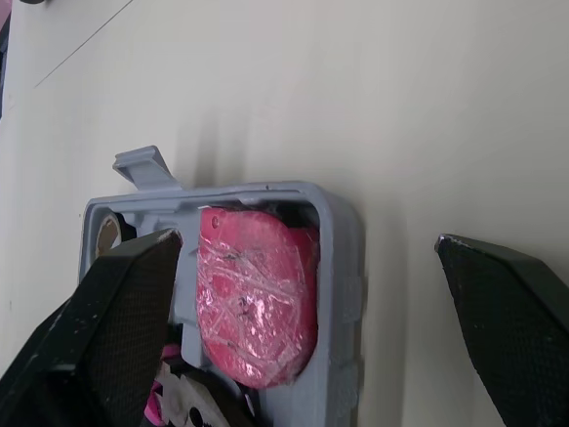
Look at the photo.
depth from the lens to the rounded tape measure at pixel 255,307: 0.116 m
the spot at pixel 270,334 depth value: 0.110 m
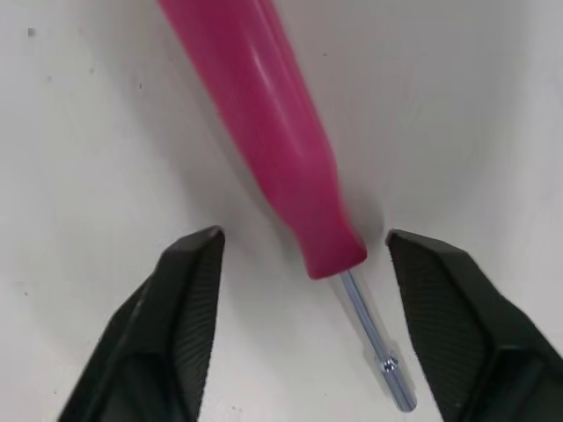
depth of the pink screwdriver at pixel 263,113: 0.076 m
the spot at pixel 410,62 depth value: 0.083 m
